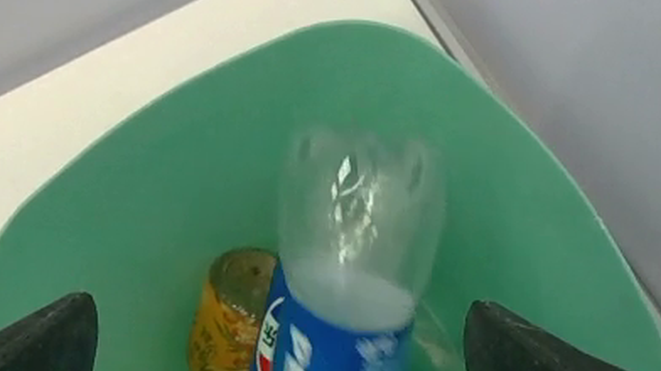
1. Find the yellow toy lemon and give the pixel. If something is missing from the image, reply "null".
null
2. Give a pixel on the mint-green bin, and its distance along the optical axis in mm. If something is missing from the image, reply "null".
96,247, 293 millimetres
